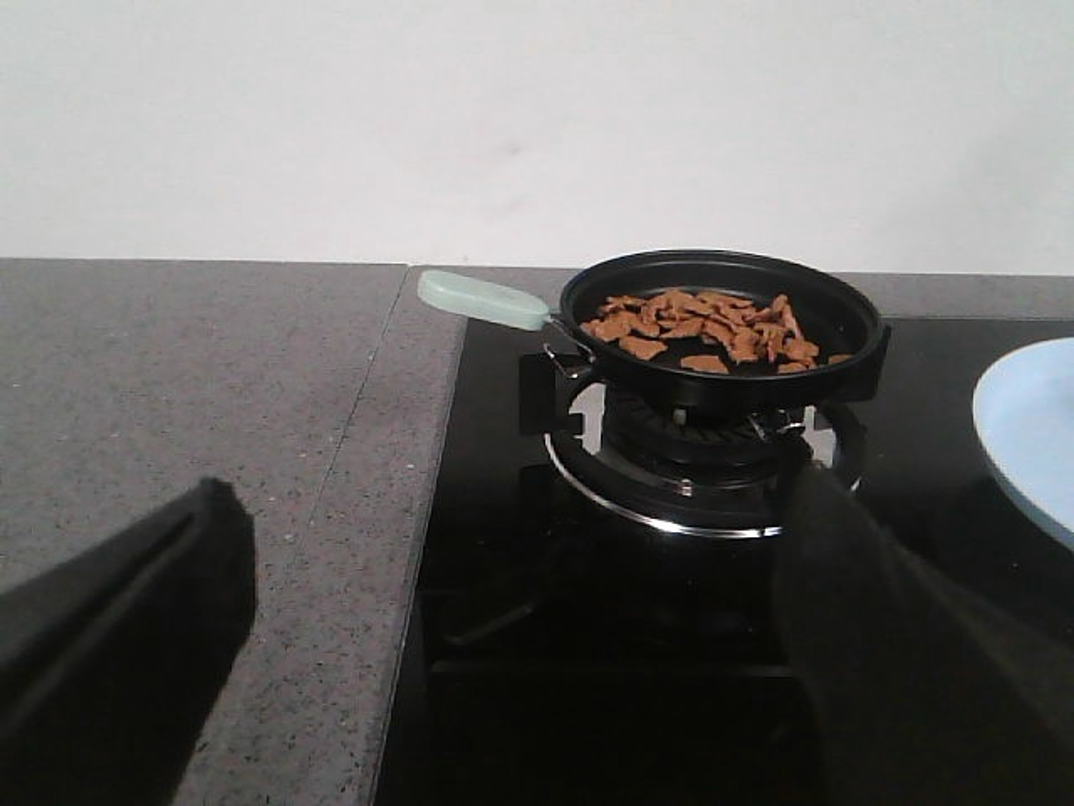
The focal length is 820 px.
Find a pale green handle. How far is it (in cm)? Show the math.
Location: (472, 298)
Edge pixels: (417, 283), (549, 318)
Size in pixels = √((549 - 417)² + (318 - 283)²) = 137 px
Real size ≈ 6.4 cm
Depth = focal length · real size / size in pixels = 820 · 6.4 / 137 = 38.3 cm
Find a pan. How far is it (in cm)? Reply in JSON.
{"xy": [836, 314], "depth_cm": 45.5}
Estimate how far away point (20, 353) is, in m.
0.561
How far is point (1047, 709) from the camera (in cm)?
6.5
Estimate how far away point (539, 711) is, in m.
0.315
